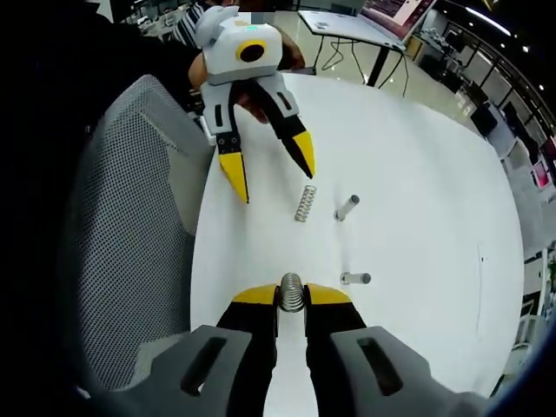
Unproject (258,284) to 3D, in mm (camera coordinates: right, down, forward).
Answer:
(-32, 96, 212)

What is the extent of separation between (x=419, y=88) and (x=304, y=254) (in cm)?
319.2

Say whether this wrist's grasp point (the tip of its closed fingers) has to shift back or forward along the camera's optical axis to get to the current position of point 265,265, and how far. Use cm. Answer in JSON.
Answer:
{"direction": "forward", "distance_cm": 9.6}

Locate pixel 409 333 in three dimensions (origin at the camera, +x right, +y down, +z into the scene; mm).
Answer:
(191, 194, 182)

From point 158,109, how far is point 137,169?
0.09 m

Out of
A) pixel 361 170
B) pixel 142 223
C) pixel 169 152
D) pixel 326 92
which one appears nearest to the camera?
pixel 142 223

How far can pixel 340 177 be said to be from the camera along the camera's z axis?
27.6 centimetres

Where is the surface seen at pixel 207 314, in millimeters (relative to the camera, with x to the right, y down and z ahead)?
(-99, 139, 191)

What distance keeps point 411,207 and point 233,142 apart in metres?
0.29

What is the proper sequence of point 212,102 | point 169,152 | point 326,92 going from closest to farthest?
point 212,102 < point 169,152 < point 326,92

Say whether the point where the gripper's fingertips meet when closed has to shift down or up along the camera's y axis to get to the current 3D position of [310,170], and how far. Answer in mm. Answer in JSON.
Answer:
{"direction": "up", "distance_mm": 99}

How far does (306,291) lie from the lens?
0.11 meters

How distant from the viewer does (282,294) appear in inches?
4.32

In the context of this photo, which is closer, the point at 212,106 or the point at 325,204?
the point at 212,106

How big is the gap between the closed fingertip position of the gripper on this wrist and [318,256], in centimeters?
11.0

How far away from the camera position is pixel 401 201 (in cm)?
26.7

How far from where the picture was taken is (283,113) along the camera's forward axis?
0.579ft

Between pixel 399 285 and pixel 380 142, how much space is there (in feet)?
0.87

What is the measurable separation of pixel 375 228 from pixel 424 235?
105mm

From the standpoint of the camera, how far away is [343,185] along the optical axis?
271 millimetres

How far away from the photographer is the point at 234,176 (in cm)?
15.9

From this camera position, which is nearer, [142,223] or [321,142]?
[142,223]

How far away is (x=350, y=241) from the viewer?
0.778 feet

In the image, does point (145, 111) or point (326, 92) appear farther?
point (326, 92)

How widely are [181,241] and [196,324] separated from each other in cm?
12.2

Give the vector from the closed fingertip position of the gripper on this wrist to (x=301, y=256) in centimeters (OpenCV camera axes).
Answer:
(1.8, 0.2, 10.2)

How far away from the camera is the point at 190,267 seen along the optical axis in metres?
0.25
